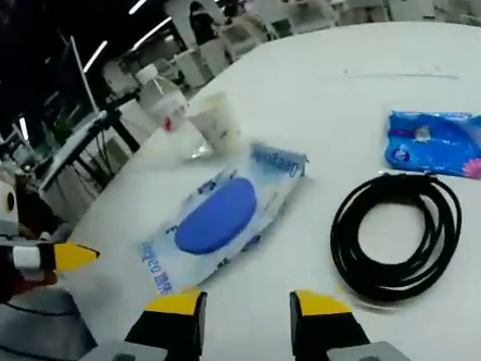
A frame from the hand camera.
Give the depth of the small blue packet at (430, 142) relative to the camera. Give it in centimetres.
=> 18.6 cm
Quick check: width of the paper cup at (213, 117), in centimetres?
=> 5.3 cm
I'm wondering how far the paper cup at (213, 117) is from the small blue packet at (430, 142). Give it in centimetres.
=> 28.0 cm
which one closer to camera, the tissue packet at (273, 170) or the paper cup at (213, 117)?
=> the tissue packet
